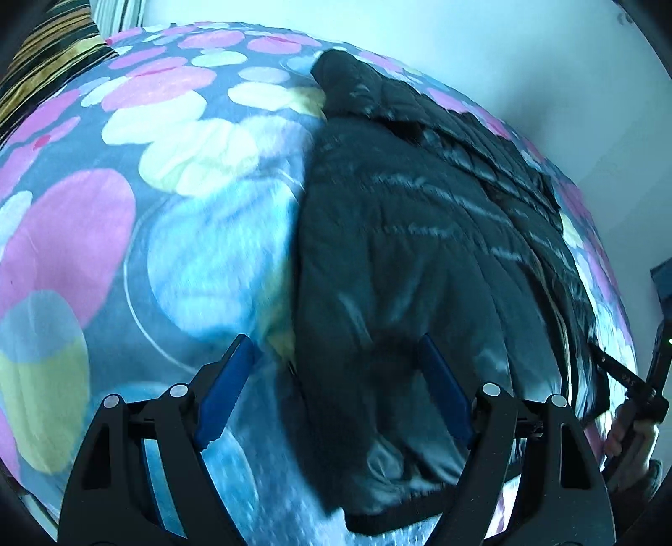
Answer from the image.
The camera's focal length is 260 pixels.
The point at 195,166 and the point at 350,324: which one is nearer to the camera? the point at 350,324
Distance, the black quilted jacket at 420,260 to the bedspread at 138,201? Round it. 18 centimetres
What's the z-distance of the black quilted jacket at 420,260 from the camera? Round it. 14 centimetres
